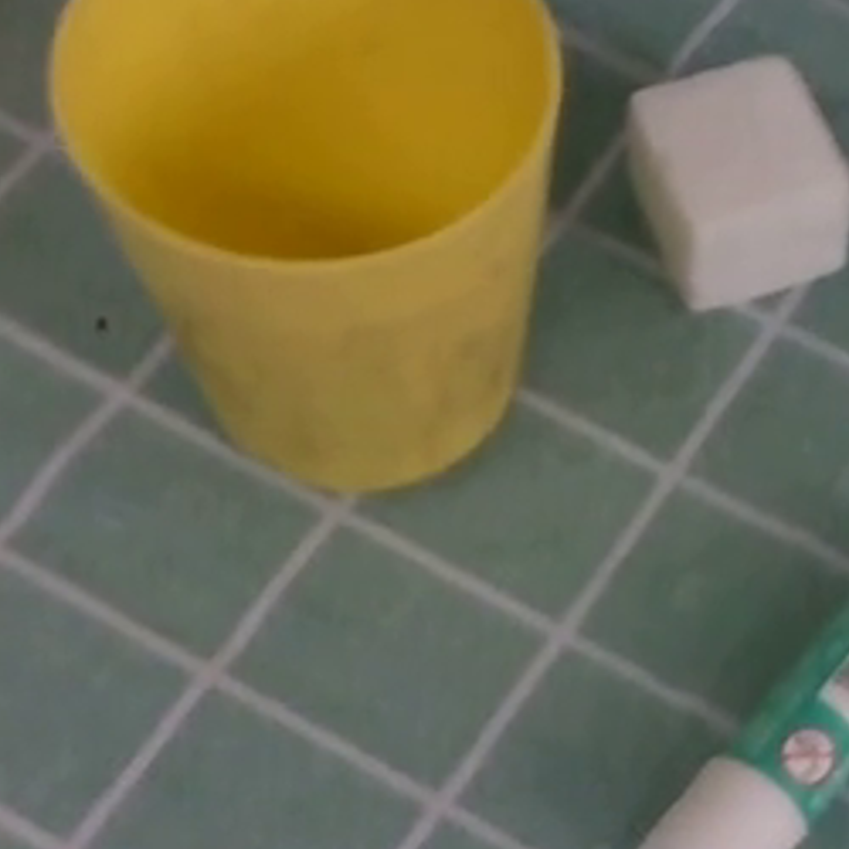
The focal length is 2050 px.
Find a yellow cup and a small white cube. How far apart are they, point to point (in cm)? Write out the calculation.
Yellow cup: at (307, 69), depth ≈ 39.3 cm
Small white cube: at (745, 191), depth ≈ 41.9 cm
Offset across the image ≈ 8.7 cm
Depth offset = 41.9 - 39.3 = 2.6 cm
Total distance = sqrt(offset across the image^2 + depth offset^2) = sqrt(8.7^2 + 2.6^2) = 9.1 cm
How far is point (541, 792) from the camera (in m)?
0.393
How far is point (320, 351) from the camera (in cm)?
35.3
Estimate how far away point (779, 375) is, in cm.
43.6
